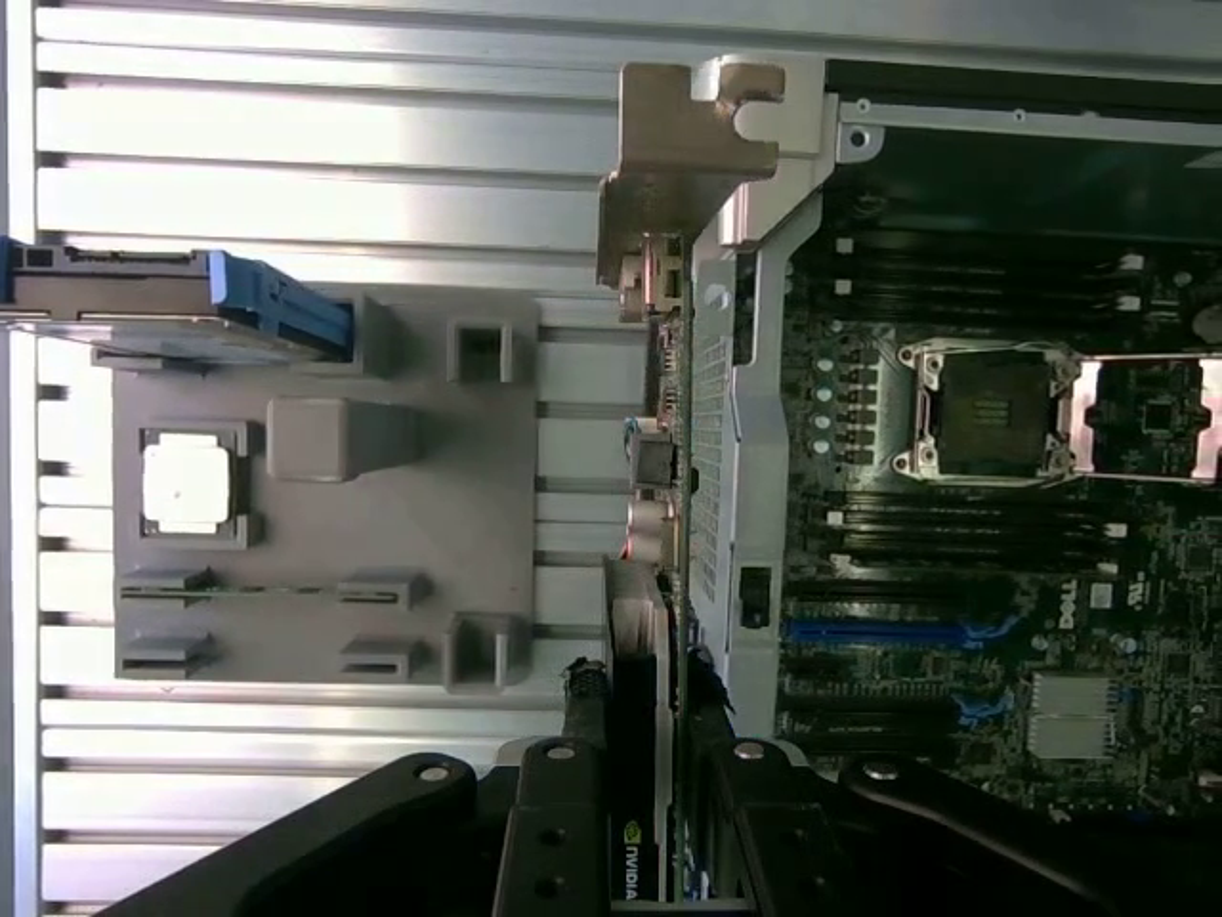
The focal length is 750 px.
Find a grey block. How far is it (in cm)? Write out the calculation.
Position in the image: (325, 440)
Edges: (342, 398), (342, 480)
Apparent span = 480 - 398 = 82 px
Real span: about 2.7 cm
Depth = focal length * real span / apparent span = 750 * 2.7 / 82 = 24.7 cm
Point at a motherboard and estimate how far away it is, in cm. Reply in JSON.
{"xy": [1003, 587], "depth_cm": 39.2}
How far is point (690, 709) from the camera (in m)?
0.134
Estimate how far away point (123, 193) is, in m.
0.387
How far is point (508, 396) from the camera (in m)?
0.391
